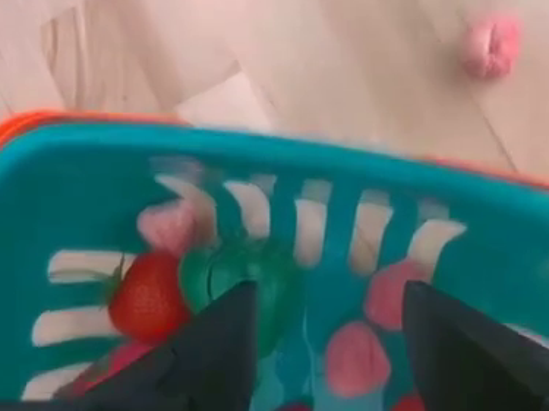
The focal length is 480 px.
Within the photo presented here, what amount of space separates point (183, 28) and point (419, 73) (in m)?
0.124

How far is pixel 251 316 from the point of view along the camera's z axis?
0.295 feet

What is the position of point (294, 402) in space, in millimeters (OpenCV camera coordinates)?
(10, 94, 223)

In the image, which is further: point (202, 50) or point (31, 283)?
point (202, 50)

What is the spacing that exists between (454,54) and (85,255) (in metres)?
0.197

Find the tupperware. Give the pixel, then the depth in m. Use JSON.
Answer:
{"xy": [19, 168], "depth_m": 0.158}

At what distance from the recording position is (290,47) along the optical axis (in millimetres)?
241

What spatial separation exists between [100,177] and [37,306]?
0.212 feet

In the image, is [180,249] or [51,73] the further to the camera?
[51,73]

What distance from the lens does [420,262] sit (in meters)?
0.219

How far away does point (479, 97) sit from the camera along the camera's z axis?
8.80 inches

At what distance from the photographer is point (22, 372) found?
0.645ft

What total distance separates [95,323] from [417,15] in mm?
217

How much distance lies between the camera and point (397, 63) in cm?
23.1

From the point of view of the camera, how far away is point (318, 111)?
23.5 cm

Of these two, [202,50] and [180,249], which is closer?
[180,249]

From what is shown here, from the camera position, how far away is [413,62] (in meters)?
0.230

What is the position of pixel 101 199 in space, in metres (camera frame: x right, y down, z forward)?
(-0.071, -0.002, 0.198)
